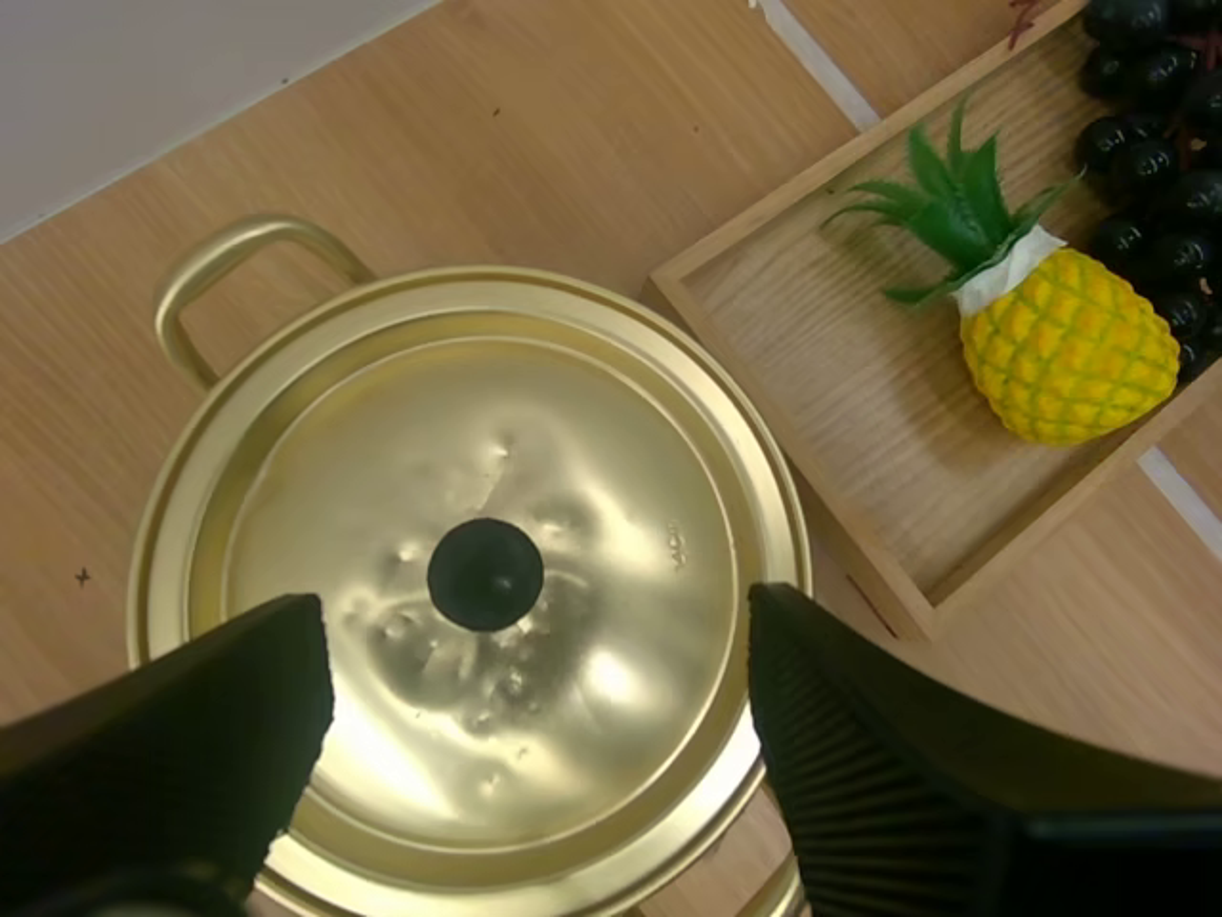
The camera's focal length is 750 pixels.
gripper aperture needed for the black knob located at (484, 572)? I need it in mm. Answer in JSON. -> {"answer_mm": 28}
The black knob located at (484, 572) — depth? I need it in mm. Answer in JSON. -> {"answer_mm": 179}
